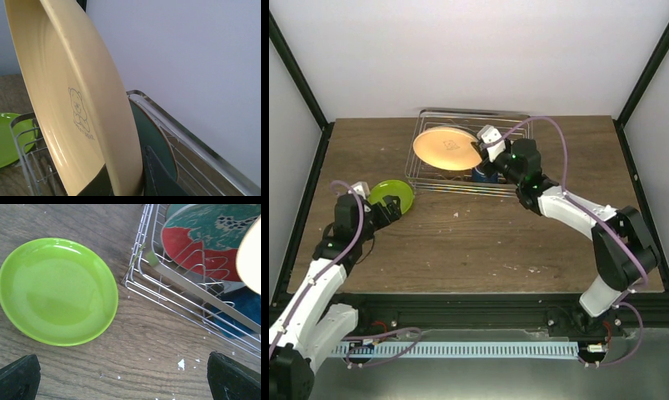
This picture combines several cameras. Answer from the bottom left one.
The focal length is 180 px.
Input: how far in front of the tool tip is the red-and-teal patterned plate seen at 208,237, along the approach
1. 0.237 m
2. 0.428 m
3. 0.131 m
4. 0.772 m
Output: 1.
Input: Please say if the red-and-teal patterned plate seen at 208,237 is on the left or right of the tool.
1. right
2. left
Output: 1.
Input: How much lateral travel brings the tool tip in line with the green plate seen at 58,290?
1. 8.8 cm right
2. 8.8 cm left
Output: 2.
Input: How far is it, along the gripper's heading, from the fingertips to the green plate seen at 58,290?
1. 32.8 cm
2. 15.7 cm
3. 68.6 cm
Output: 2.
